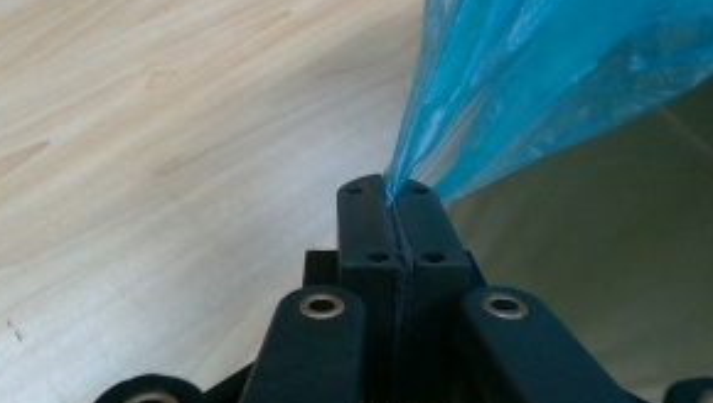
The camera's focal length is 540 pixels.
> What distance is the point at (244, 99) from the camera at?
0.318 metres.
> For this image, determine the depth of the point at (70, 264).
0.250 metres.
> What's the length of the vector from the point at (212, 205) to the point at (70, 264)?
0.074 metres.
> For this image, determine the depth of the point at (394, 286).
0.081 metres.
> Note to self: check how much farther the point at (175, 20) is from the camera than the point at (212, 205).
0.065 metres.
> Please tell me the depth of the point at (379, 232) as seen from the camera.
0.092 metres.
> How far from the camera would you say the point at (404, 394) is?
0.084 metres.
